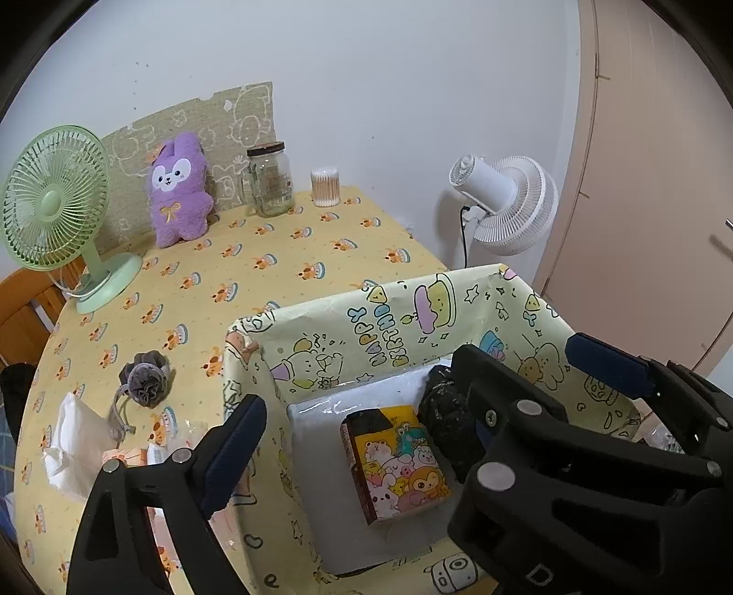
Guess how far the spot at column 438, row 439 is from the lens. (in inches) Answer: 6.5 in
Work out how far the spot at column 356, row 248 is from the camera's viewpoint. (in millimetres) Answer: 393 mm
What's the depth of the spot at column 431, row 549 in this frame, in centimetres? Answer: 12.9 cm
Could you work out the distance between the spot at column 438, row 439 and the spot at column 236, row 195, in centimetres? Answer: 61.5 cm
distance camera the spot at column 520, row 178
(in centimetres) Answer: 56.6 cm
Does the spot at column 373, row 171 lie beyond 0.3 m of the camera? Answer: yes
